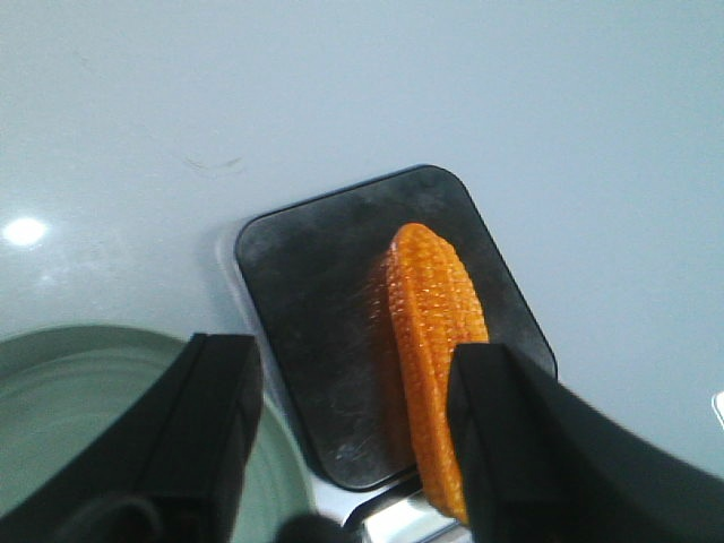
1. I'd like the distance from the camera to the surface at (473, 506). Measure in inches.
Around 3.5 inches.
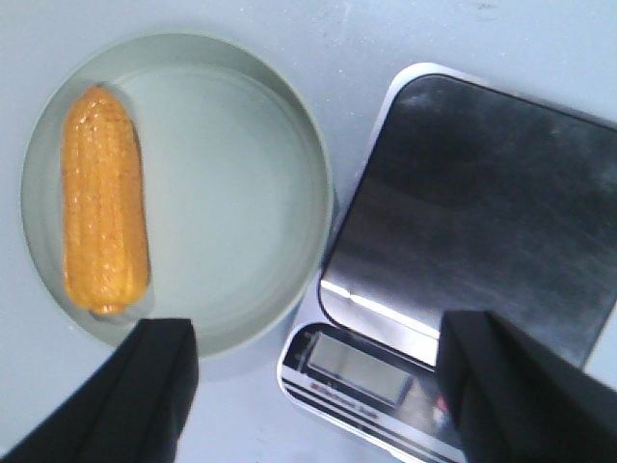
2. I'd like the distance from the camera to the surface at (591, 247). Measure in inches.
Around 9.1 inches.
